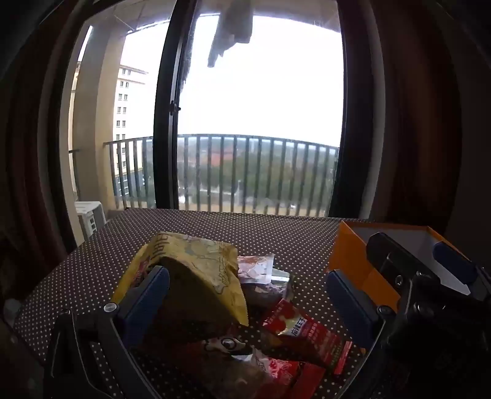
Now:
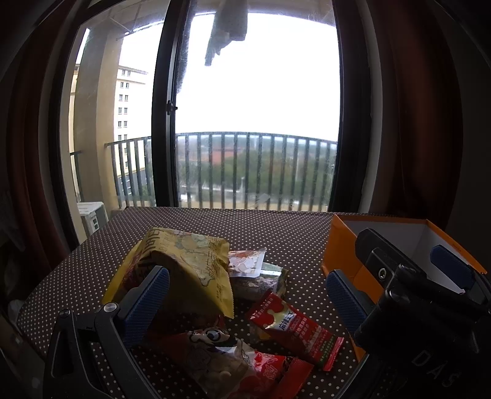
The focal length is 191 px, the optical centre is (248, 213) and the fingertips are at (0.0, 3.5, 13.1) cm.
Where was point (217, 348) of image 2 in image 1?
[233, 357]
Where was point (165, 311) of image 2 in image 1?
[175, 319]
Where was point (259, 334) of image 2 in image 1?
[270, 340]
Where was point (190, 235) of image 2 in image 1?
[199, 240]
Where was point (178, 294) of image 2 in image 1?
[190, 302]
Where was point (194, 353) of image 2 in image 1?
[208, 362]
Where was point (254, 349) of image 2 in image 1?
[266, 356]
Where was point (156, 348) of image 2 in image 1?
[166, 357]
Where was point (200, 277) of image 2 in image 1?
[214, 284]
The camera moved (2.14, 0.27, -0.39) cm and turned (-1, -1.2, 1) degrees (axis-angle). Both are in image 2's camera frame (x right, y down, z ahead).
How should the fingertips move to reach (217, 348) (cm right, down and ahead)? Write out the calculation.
In image 1: (233, 357)
Lens distortion: too large to triangulate
Depth by eye ~ 14.9 cm
Right of the camera ~ -3.0 cm
Down from the camera ~ 13.1 cm
Offset = (right, down, depth) - fingertips = (-3.0, 13.1, 14.9) - (0.0, 3.5, 13.1) = (-3.0, 9.6, 1.8) cm
Between the fingers? no
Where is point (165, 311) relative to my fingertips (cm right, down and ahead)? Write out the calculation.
In image 1: (175, 319)
Lens distortion: too large to triangulate
Depth by eye ~ 20.1 cm
Right of the camera ~ -10.4 cm
Down from the camera ~ 12.4 cm
Offset = (right, down, depth) - fingertips = (-10.4, 12.4, 20.1) - (0.0, 3.5, 13.1) = (-10.4, 8.9, 7.0) cm
Between the fingers? no
